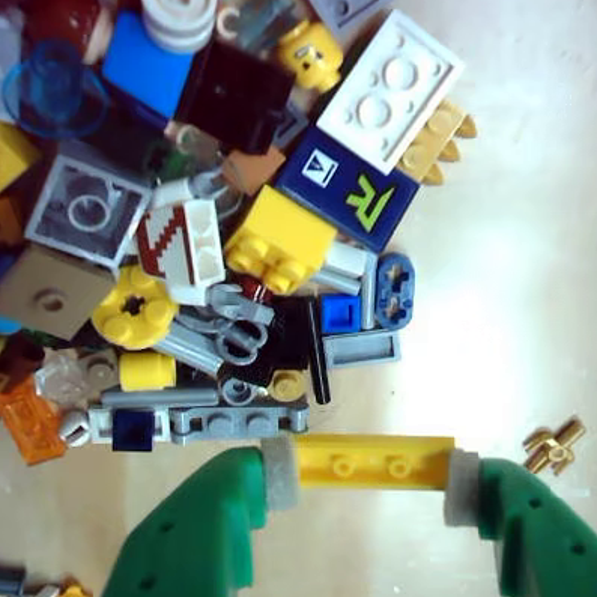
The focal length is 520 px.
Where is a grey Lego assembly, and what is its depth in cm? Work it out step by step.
Pixel: (89, 208)
Edges: (70, 253), (109, 162)
Size in pixels = √((109 - 70)² + (253 - 162)²) = 99 px
Physical size ≈ 1.7 cm
Distance = focal length × physical size / size in pixels = 520 × 1.7 / 99 = 8.9 cm
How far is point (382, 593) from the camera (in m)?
0.148
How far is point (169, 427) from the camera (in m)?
0.116
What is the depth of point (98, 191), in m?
0.089
